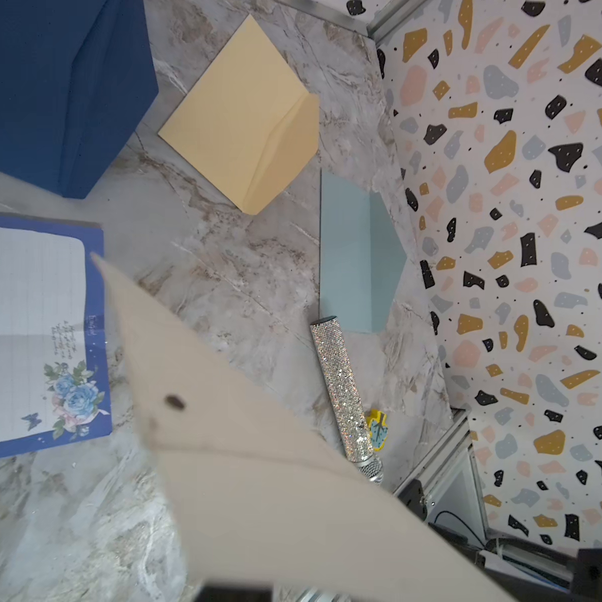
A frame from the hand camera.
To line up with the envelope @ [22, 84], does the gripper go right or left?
left
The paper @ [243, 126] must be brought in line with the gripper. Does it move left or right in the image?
right
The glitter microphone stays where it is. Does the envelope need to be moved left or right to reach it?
right
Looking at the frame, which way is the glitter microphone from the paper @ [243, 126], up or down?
down
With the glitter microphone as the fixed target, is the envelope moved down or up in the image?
down
